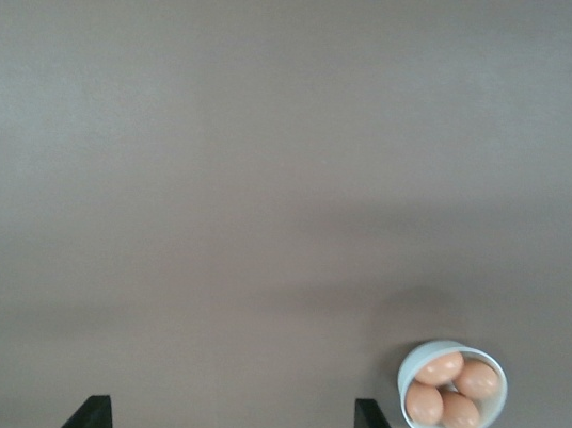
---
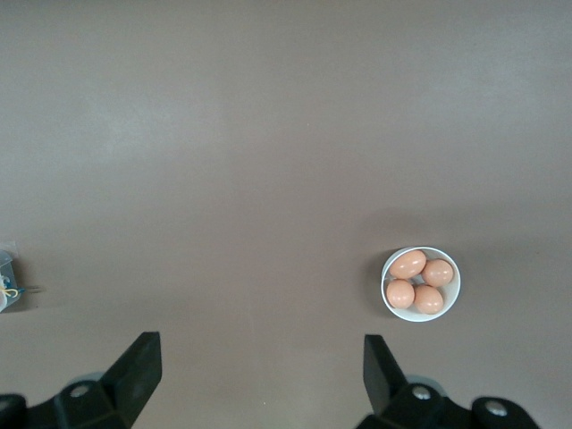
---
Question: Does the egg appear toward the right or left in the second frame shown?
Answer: Right

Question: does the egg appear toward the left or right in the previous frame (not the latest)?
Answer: Right

